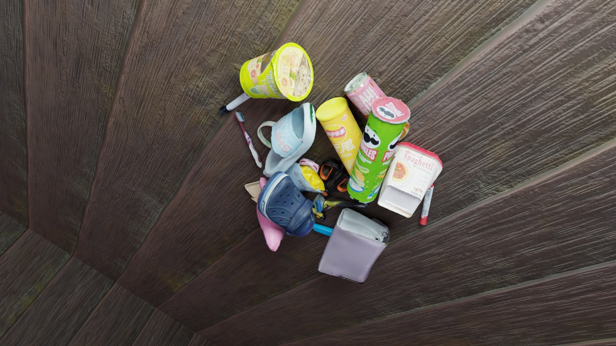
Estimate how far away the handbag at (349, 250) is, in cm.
121.2
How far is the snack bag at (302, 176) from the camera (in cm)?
111.6
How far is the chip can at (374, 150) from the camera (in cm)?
87.0
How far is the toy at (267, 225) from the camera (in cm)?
116.7
